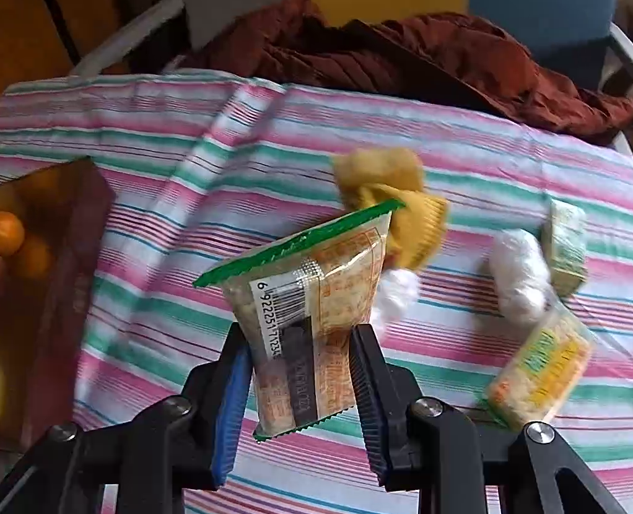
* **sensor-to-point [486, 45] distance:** 16.9 inches
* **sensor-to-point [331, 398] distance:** 5.6 inches
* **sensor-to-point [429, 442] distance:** 2.9 inches
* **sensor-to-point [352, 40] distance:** 19.3 inches
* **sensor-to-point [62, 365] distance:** 8.8 inches
